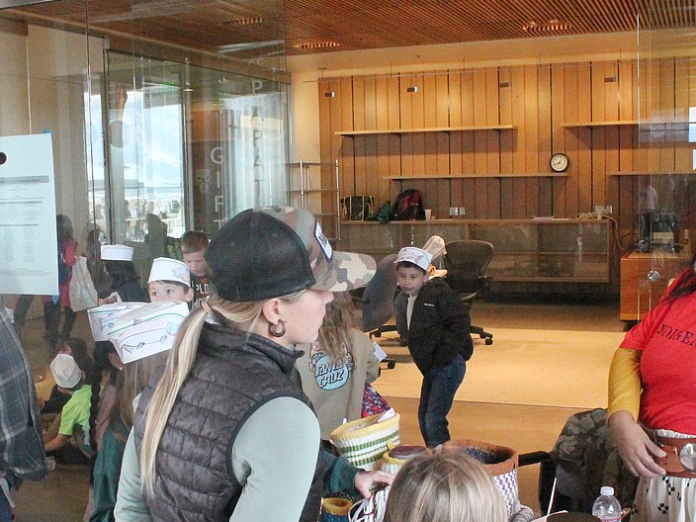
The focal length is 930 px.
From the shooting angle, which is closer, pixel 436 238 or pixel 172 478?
pixel 172 478

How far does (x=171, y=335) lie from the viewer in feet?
8.47

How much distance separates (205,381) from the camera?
153 cm

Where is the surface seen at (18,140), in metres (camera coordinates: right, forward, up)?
(-1.72, 4.79, 0.63)

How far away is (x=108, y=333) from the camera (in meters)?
2.72

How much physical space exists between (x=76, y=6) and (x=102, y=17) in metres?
0.15

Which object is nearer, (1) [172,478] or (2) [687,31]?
(1) [172,478]

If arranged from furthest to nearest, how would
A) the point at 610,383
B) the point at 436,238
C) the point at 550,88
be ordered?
1. the point at 550,88
2. the point at 436,238
3. the point at 610,383

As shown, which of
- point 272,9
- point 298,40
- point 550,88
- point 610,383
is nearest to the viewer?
point 610,383

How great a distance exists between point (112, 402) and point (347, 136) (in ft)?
39.9

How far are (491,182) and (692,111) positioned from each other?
9.45m

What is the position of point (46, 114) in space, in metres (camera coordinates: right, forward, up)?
(-1.55, 4.75, 0.76)

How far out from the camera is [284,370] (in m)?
1.58

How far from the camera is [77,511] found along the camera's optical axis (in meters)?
4.87

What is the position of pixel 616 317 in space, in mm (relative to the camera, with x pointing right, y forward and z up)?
(3287, 11687, -702)

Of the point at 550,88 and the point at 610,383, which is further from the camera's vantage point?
the point at 550,88

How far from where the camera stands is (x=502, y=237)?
509 inches

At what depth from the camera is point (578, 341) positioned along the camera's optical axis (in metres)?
9.92

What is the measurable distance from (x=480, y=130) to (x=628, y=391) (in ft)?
37.8

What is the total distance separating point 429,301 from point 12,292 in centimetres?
224

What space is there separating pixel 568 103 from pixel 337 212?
144 inches

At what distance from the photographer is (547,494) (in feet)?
12.5

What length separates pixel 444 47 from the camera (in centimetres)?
1219
